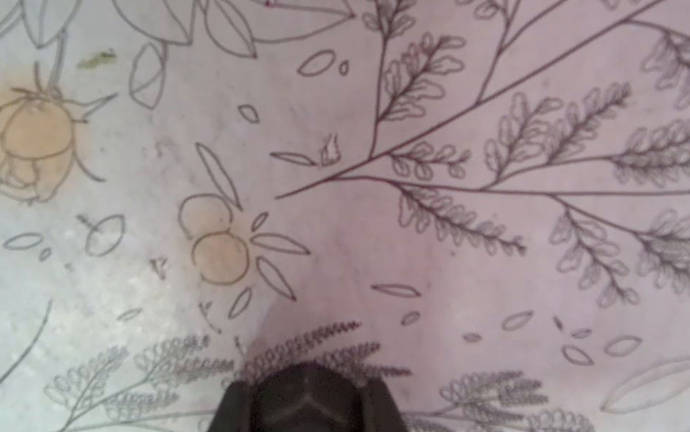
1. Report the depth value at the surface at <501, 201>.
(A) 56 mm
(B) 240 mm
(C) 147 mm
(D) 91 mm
D
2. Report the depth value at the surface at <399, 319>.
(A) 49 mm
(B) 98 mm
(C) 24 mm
B
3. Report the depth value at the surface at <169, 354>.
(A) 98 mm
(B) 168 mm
A
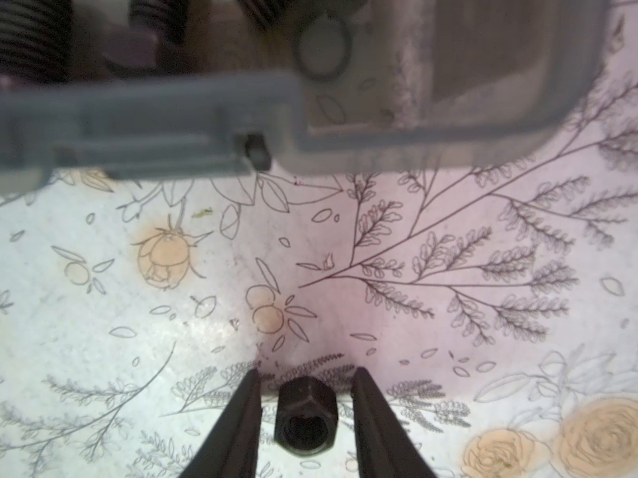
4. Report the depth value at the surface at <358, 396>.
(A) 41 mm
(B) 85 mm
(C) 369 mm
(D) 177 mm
B
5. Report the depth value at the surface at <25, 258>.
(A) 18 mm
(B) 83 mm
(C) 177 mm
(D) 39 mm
B
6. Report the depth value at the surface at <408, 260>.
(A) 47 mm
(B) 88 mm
B
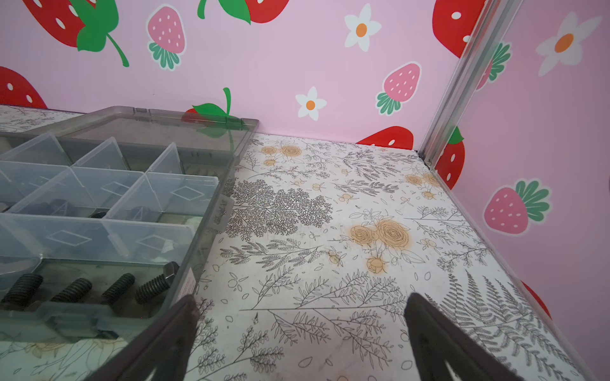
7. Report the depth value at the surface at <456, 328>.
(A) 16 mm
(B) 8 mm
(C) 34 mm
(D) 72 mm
D
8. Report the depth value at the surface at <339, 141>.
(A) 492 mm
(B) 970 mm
A
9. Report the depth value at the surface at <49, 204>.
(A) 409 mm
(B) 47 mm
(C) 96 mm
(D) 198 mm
D
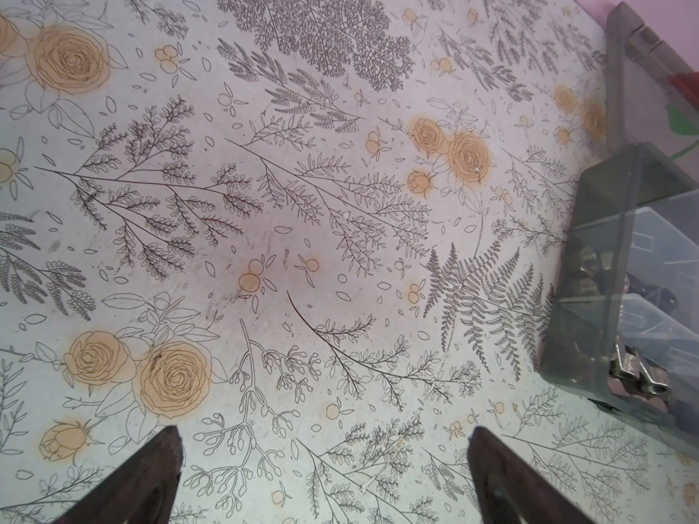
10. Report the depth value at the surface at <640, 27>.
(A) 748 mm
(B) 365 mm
B
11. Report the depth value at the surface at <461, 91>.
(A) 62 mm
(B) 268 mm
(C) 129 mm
B
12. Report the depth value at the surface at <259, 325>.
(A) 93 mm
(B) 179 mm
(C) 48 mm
B
